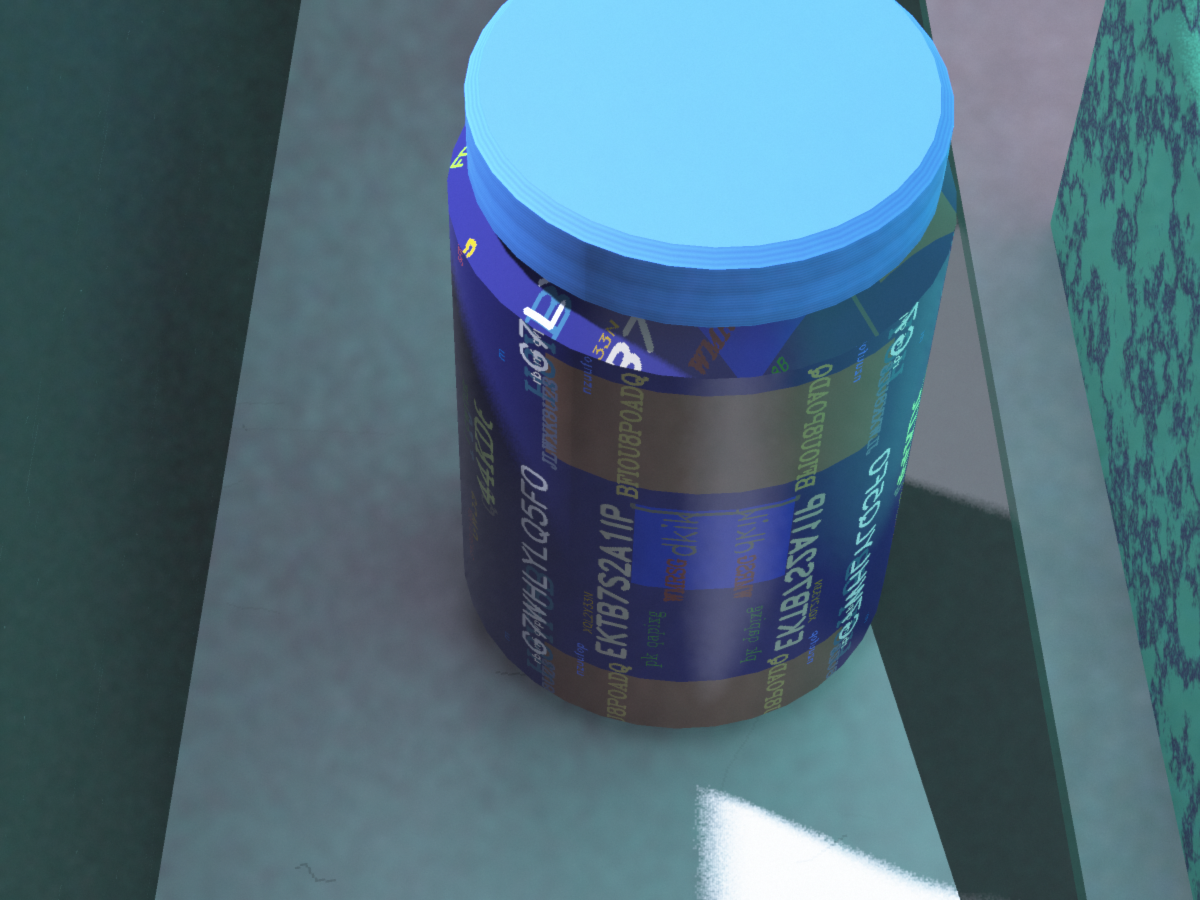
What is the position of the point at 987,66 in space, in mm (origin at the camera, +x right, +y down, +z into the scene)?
(281, -278, 1650)

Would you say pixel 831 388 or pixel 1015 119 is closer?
pixel 831 388

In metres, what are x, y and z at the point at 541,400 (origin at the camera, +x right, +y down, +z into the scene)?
(-0.008, -0.007, 0.318)

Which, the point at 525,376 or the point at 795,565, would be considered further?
the point at 795,565

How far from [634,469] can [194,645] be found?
0.10 m

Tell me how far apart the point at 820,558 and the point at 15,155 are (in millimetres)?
140

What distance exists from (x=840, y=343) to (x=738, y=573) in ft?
0.16

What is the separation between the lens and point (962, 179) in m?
1.58

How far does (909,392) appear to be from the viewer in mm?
331

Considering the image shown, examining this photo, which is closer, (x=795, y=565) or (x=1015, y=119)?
(x=795, y=565)

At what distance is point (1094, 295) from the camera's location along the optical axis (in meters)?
1.43

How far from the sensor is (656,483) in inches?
12.61

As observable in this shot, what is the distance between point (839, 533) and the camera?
0.34 meters

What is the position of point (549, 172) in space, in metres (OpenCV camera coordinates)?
(-0.007, -0.036, 0.297)

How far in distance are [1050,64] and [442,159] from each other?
4.149 feet

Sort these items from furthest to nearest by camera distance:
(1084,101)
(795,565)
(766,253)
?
(1084,101)
(795,565)
(766,253)

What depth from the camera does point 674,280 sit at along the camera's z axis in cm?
29.2

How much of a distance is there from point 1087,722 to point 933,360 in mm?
913

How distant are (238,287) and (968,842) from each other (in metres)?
0.16

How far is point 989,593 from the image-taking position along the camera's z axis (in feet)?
1.30

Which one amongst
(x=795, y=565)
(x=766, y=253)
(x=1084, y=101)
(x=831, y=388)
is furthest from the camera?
(x=1084, y=101)

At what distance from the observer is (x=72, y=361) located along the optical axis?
0.945ft

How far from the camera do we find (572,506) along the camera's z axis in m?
0.33
